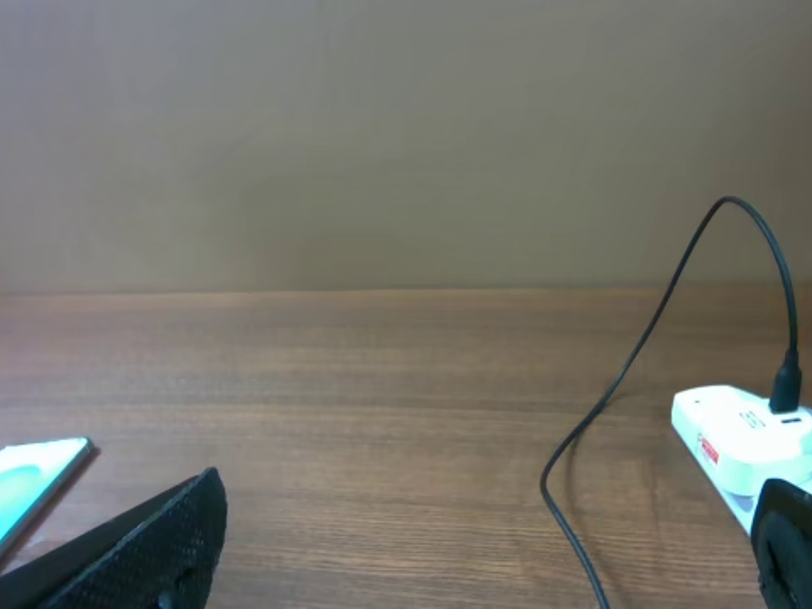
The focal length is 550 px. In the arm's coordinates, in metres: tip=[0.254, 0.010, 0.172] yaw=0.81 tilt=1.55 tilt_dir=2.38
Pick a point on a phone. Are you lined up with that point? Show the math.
Phone: at (9, 489)
Where the gripper would land if lowered vertically: below the image
Error right in the image ≈ -0.336 m
Error up in the image ≈ 0.203 m
Image right, in the arm's axes = (cos(yaw), sin(yaw)) = (cos(0.81), sin(0.81)) = (0.689, 0.724)
Image up, in the arm's axes = (-sin(yaw), cos(yaw)) = (-0.724, 0.689)
Move = error right · image right + error up · image up = -0.336 · (0.689, 0.724) + 0.203 · (-0.724, 0.689) = (-0.378, -0.103) m
New position = tip + move = (0.254, 0.010) + (-0.378, -0.103) = (-0.124, -0.093) m
Length of the move = √((-0.378)² + (-0.103)²) = 0.392 m
Lined up (within 0.02 m)? 0.392 ≥ 0.02, so no
